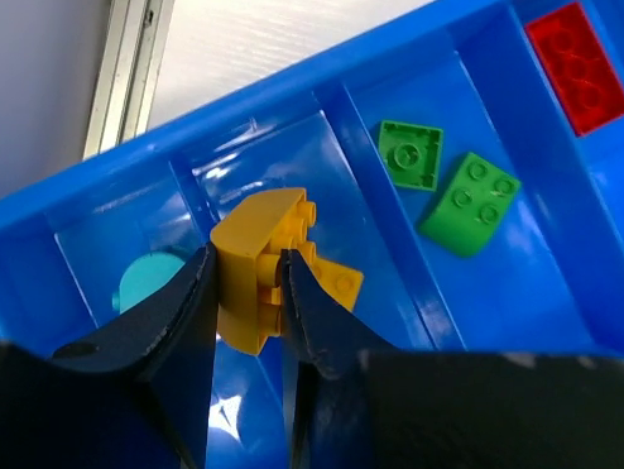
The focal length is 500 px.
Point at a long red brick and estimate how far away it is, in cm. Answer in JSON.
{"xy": [579, 67], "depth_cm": 25.5}
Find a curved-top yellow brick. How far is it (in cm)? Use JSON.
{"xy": [262, 239], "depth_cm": 13.9}
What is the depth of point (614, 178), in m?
0.271
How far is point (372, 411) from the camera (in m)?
0.032
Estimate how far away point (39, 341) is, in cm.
20.6
